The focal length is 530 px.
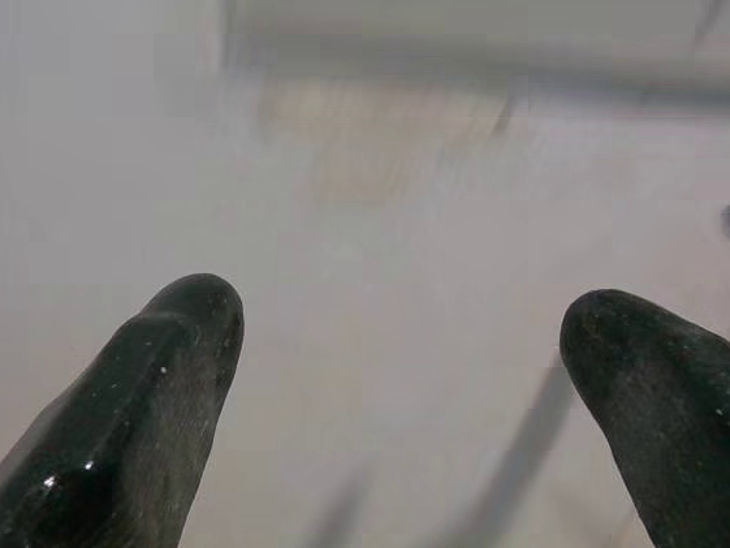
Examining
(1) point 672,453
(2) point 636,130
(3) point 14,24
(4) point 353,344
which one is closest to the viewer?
(1) point 672,453

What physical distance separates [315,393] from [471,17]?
0.159 metres

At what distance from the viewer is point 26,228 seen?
0.161m

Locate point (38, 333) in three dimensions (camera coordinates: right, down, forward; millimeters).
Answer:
(-113, 21, 183)

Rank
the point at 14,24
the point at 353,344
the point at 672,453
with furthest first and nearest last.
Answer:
the point at 353,344
the point at 14,24
the point at 672,453

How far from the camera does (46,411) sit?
6.2cm

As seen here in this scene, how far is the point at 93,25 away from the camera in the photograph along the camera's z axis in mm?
134

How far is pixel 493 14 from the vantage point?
0.153 meters

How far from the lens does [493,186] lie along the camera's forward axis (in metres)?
0.193

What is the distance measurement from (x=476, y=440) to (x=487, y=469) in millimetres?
30

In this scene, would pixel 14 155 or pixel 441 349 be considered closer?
pixel 14 155

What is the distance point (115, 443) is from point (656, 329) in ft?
0.243

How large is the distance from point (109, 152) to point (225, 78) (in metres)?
0.041

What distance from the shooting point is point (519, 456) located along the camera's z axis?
0.297 metres

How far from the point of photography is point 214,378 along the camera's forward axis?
0.086 m

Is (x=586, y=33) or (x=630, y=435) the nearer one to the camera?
(x=630, y=435)

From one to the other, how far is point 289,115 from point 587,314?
0.106 m

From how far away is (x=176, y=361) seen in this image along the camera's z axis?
69 millimetres

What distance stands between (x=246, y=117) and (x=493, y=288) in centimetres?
12.2

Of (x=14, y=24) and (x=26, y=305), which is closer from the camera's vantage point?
(x=14, y=24)

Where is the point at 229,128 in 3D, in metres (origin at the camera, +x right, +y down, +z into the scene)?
(-0.041, -0.044, 0.158)

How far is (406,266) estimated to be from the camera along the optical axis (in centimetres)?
20.5

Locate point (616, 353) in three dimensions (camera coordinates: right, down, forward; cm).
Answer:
(4.0, 1.3, 8.4)
